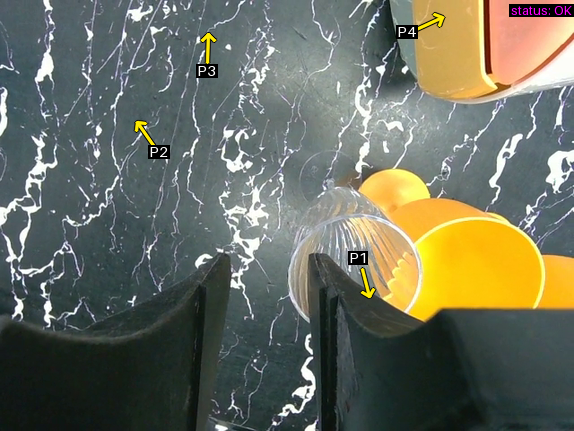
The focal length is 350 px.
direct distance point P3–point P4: 8 inches
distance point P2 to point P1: 12 inches
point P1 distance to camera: 4 inches
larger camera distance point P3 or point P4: Point P3
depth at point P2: 13 inches
